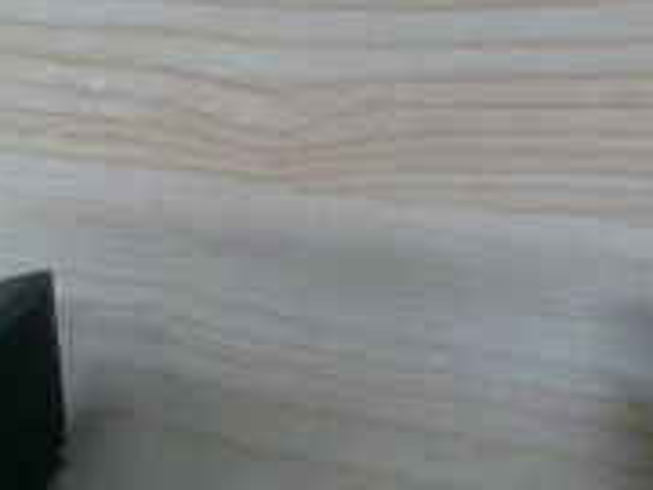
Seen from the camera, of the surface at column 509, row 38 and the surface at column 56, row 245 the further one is the surface at column 509, row 38.
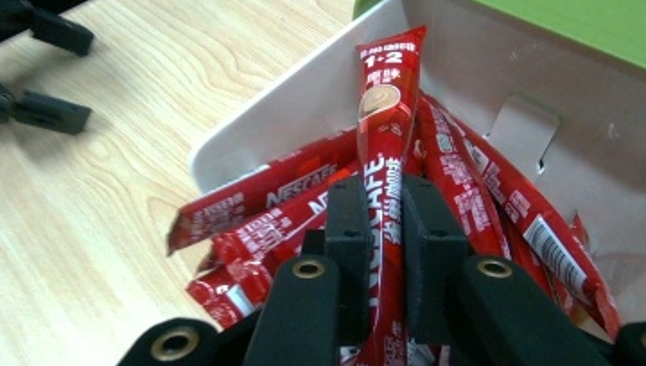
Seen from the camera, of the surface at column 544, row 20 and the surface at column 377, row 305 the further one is the surface at column 544, row 20.
